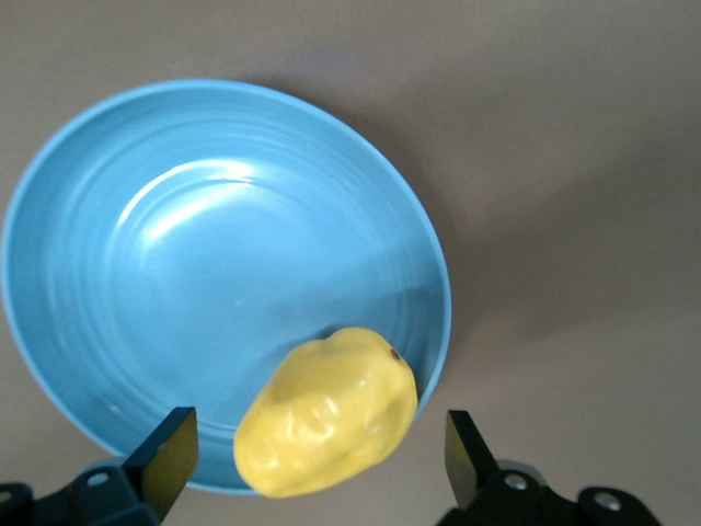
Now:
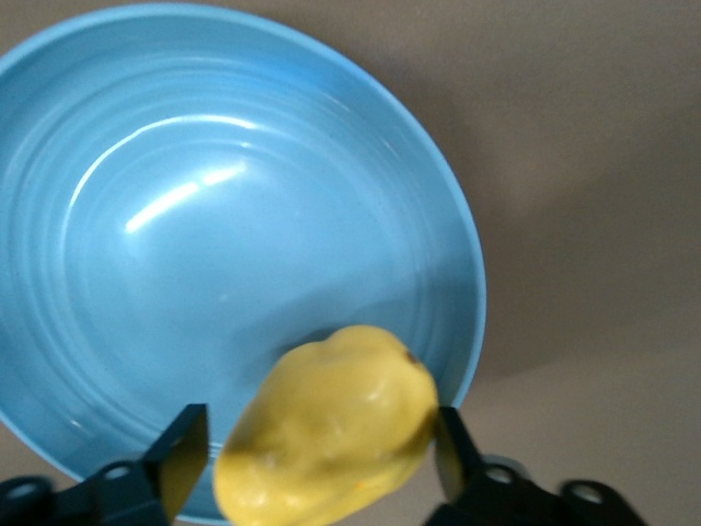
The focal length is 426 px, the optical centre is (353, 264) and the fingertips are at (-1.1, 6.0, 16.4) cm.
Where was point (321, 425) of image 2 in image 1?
[320, 404]
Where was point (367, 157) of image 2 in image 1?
[357, 192]
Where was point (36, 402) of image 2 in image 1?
[79, 386]
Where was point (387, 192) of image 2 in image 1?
[374, 220]
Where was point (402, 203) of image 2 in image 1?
[385, 228]
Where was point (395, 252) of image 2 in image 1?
[381, 268]
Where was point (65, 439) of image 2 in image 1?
[100, 417]
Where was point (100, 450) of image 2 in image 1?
[129, 428]
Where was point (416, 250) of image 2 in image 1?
[397, 266]
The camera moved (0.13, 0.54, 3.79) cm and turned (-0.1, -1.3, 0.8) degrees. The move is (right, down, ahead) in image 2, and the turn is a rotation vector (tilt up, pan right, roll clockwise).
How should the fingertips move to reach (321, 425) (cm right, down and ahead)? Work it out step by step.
Match in image 1: (320, 404)
Lens distortion: small
Without the rotation = (320, 404) rotated by (0.1, 1.3, -0.8) degrees = (332, 403)
Disparity in y = 403 − 425 = -22 px
Pixels from centre = 403 − 264 = 139 px
Depth = (focal length × move down − pixels from centre × move ahead) ÷ disparity = (426 × 0.54 − 139 × 3.79) ÷ (-22) = (230.04 − 526.81) ÷ (-22) = -296.77 ÷ (-22) = 13.5 cm
Right of the camera = (x − centre x) × depth ÷ focal length = (321 − 353) × 13.5 ÷ 426 = -1.0 cm
Down from the camera = (y − centre y) × depth ÷ focal length = (425 − 264) × 13.5 ÷ 426 = 5.1 cm
Offset = (right, down, depth) − fingertips = (-1.0, 5.1, 13.5) − (-1.1, 6.0, 16.4) = (0.1, -0.9, -2.9) cm
Would the fingertips close on that exact spot? maybe
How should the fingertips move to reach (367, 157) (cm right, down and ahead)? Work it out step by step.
Match in image 1: (357, 192)
Lens distortion: small
Without the rotation = (357, 192) rotated by (0.1, 1.3, -0.8) degrees = (366, 191)
Disparity in y = 191 − 157 = 34 px
Pixels from centre = 191 − 264 = -73 px
Depth = (focal length × move down − pixels from centre × move ahead) ÷ disparity = (426 × 0.54 − (-73) × 3.79) ÷ 34 = (230.04 − (-276.67)) ÷ 34 = 506.71 ÷ 34 = 14.9 cm
Right of the camera = (x − centre x) × depth ÷ focal length = (367 − 353) × 14.9 ÷ 426 = 0.5 cm
Down from the camera = (y − centre y) × depth ÷ focal length = (157 − 264) × 14.9 ÷ 426 = -3.7 cm
Offset = (right, down, depth) − fingertips = (0.5, -3.7, 14.9) − (-1.1, 6.0, 16.4) = (1.6, -9.7, -1.5) cm
Would the fingertips close on that exact spot? no
